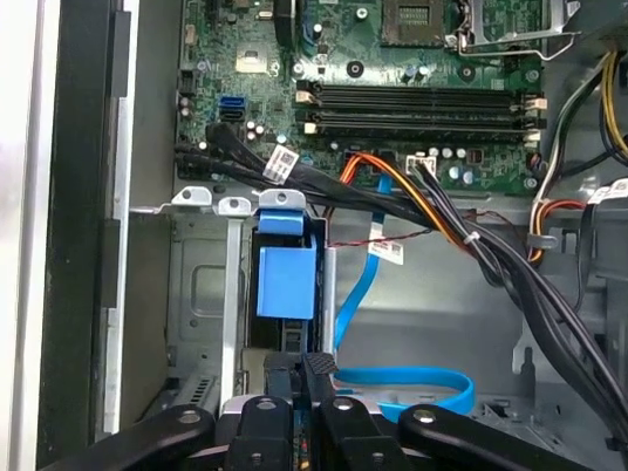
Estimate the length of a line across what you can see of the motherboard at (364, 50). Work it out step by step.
Physical size ≈ 23.3 cm
Endpoints: (182, 49), (539, 52)
Size in the image = √((539 - 182)² + (52 - 49)²) = 357 px
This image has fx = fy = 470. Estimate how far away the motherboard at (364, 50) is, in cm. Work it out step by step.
Distance = focal length · physical size / size in the image = 470 · 23.3 / 357 = 30.7 cm
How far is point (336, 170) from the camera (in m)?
0.312
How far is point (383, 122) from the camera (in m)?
0.302
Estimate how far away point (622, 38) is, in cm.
27.5
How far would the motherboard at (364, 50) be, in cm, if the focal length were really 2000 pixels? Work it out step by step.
Distance = focal length · physical size / size in the image = 2000 · 23.3 / 357 = 130.5 cm
